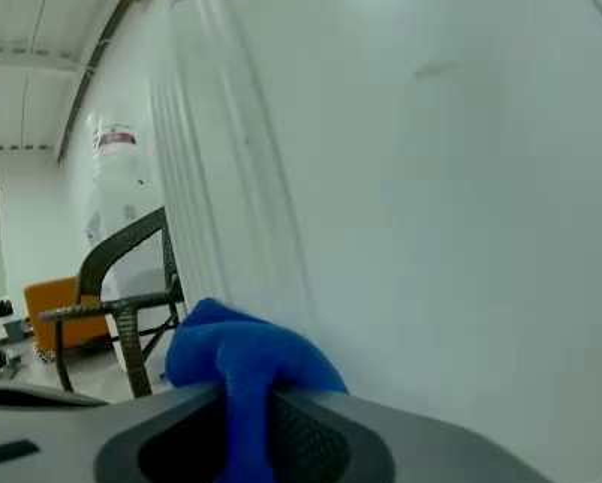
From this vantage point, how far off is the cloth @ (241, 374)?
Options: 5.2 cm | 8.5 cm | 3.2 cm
8.5 cm

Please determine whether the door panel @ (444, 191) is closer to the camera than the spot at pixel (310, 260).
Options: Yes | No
Yes

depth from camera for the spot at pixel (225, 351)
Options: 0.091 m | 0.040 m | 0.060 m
0.091 m

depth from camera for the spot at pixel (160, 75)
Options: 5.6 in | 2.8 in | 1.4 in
5.6 in

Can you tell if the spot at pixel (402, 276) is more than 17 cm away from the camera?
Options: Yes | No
No

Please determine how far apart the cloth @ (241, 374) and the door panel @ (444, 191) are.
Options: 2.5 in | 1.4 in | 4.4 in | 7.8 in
4.4 in

